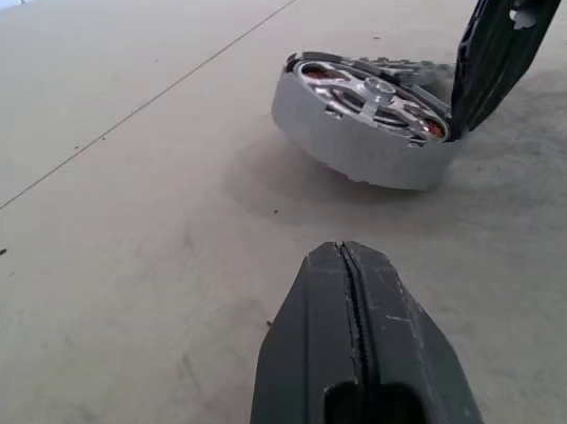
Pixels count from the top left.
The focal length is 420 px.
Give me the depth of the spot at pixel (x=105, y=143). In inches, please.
approximately 10.2 inches
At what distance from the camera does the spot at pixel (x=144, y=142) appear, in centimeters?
approximately 25.4 centimeters
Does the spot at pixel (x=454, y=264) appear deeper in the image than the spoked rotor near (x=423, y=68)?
no
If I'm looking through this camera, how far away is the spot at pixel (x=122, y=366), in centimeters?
approximately 14.0 centimeters
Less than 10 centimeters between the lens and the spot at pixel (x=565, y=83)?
no
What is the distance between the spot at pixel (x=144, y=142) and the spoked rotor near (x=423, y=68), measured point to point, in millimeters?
approximately 179 millimeters
